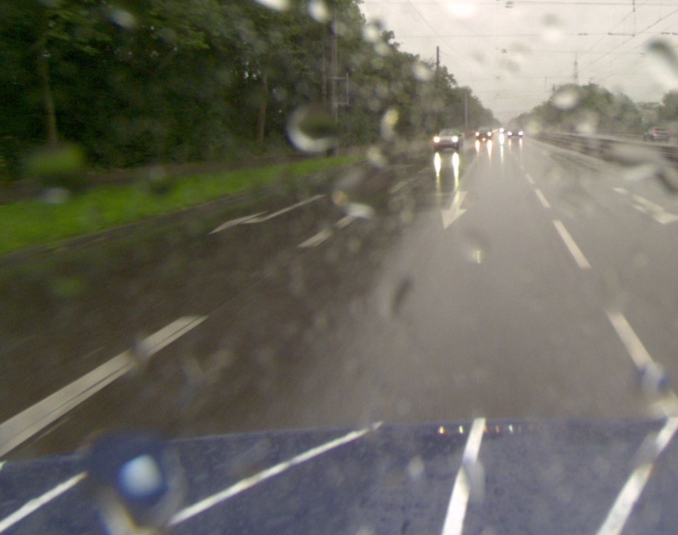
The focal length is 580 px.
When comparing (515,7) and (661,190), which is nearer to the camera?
(661,190)

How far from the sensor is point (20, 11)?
1536 cm

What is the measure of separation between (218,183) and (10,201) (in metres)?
4.76

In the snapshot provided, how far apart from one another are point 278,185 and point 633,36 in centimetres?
1759

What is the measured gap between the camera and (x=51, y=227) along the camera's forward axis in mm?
10820

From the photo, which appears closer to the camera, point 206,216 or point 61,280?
point 61,280

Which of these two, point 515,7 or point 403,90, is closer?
point 515,7

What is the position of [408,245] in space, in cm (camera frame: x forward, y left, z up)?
(834, -104, 30)

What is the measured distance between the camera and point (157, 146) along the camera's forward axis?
79.2ft

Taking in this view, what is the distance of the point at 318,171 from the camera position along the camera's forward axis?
2059cm

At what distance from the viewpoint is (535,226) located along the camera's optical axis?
29.3ft

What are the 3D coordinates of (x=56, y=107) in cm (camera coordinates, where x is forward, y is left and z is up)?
(2159, 920, 559)

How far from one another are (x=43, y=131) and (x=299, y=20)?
15.7 m

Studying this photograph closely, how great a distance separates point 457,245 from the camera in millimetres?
7623

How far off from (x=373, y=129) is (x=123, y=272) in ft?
131

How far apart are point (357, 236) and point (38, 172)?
14.4 metres

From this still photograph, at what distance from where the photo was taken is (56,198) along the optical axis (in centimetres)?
1712

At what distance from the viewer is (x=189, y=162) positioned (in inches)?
1043

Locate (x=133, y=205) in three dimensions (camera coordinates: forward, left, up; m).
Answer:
(13.30, 4.03, 1.39)

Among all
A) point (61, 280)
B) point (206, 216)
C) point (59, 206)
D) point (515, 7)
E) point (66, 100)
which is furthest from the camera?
point (515, 7)

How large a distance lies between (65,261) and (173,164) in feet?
54.6

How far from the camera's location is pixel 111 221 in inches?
443

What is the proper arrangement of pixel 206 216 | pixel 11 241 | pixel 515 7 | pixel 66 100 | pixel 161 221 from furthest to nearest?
pixel 515 7
pixel 66 100
pixel 206 216
pixel 161 221
pixel 11 241
